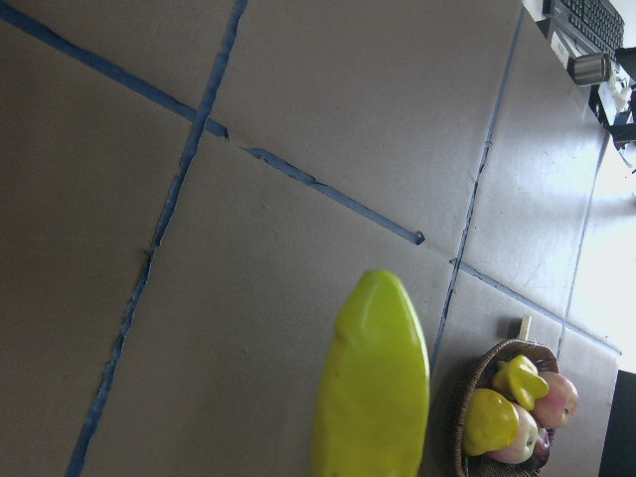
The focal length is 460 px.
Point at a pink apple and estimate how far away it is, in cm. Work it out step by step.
Pixel: (555, 409)
Edge pixels: (552, 427), (560, 374)
Apparent size = √((560 - 552)² + (427 - 374)²) = 54 px
Physical size ≈ 8.0 cm
Depth = focal length × physical size / apparent size = 460 × 8.0 / 54 = 68.1 cm
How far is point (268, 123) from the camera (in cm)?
39.9
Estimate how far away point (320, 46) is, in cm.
43.1
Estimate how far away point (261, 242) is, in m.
0.404
